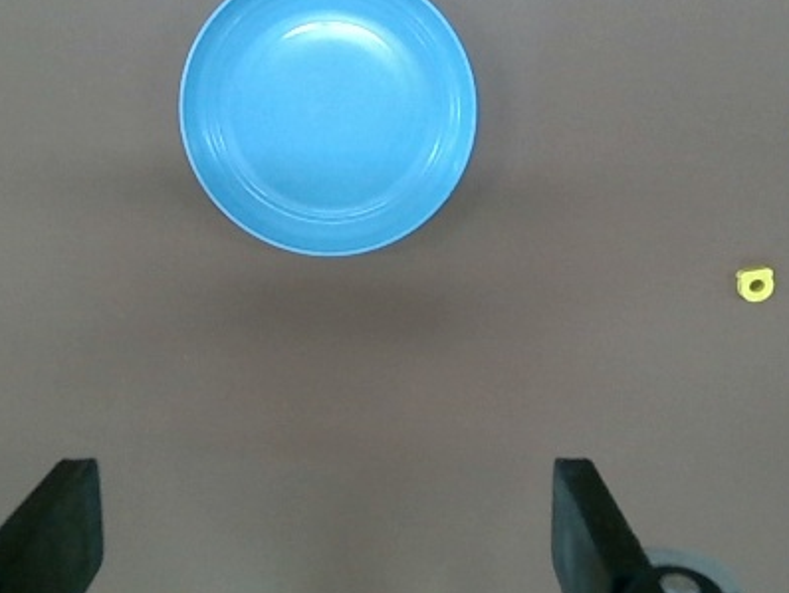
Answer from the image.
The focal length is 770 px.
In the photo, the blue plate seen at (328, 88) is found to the left of the gripper.
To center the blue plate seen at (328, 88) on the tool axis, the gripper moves 2.4 cm left and 9.6 cm up.
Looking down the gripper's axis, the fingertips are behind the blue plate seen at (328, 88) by 37.0 cm.
